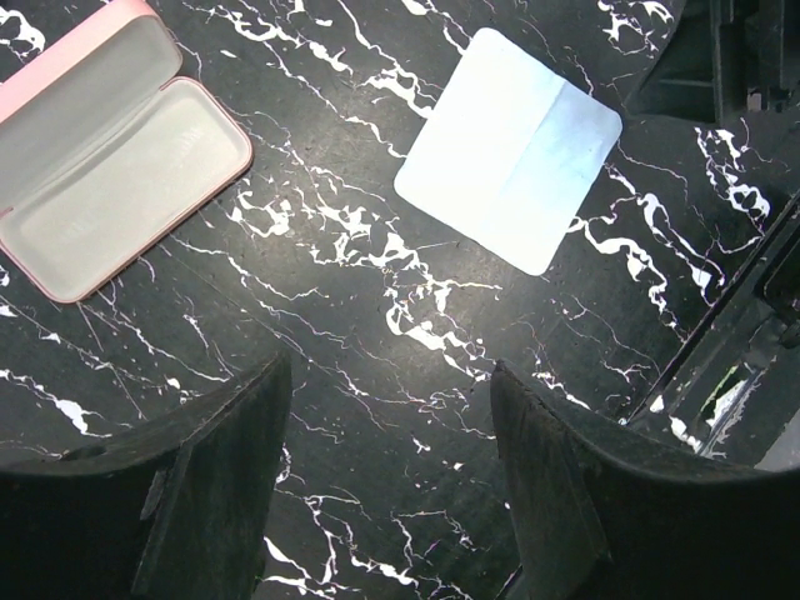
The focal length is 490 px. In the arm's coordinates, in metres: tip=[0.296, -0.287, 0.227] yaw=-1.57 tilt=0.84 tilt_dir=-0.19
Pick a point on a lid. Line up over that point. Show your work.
Lid: at (79, 90)
Going straight down, the gripper lands at: (332, 313)
Error right in the image ≈ -0.139 m
Error up in the image ≈ 0.125 m
Image right, in the arm's axes = (cos(yaw), sin(yaw)) = (cos(-1.57), sin(-1.57)) = (0.001, -1.000)
Image up, in the arm's axes = (-sin(yaw), cos(yaw)) = (1.000, 0.001)
Move = error right · image right + error up · image up = -0.139 · (0.001, -1.000) + 0.125 · (1.000, 0.001) = (0.125, 0.139) m
Goal = tip + move = (0.296, -0.287) + (0.125, 0.139) = (0.421, -0.148) m
Distance to move = √(0.125² + 0.139²) = 0.187 m
Lined up to begin with (within 0.02 m)? 0.187 ≥ 0.02, so no
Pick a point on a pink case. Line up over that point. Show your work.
Pink case: at (118, 146)
Going straight down, the gripper lands at: (332, 313)
Error right in the image ≈ -0.143 m
Error up in the image ≈ 0.112 m
Image right, in the arm's axes = (cos(yaw), sin(yaw)) = (cos(-1.57), sin(-1.57)) = (0.001, -1.000)
Image up, in the arm's axes = (-sin(yaw), cos(yaw)) = (1.000, 0.001)
Move = error right · image right + error up · image up = -0.143 · (0.001, -1.000) + 0.112 · (1.000, 0.001) = (0.112, 0.143) m
Goal = tip + move = (0.296, -0.287) + (0.112, 0.143) = (0.408, -0.144) m
Distance to move = √(0.112² + 0.143²) = 0.182 m
Lined up to begin with (within 0.02 m)? 0.182 ≥ 0.02, so no
